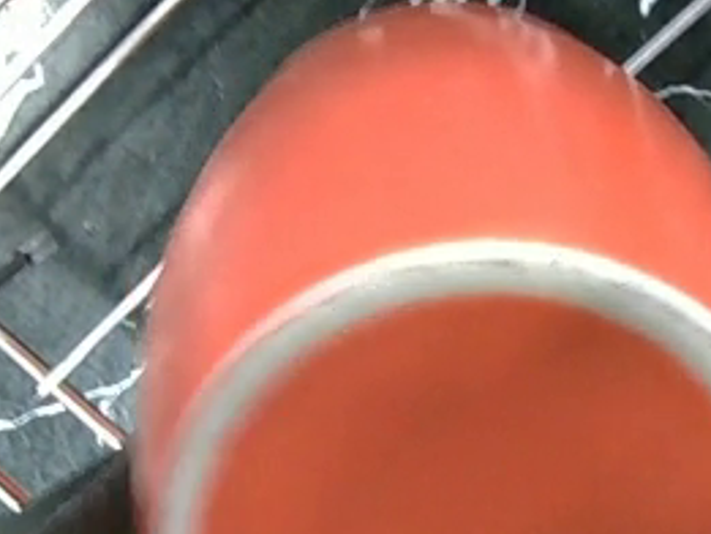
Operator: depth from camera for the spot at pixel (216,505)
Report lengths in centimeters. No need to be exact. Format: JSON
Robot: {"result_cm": 9}
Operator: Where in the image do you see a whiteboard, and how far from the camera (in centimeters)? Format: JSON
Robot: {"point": null, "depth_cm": null}
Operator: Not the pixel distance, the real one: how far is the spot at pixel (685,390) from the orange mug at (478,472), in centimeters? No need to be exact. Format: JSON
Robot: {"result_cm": 2}
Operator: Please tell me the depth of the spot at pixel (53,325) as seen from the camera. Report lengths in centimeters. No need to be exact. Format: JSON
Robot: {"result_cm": 23}
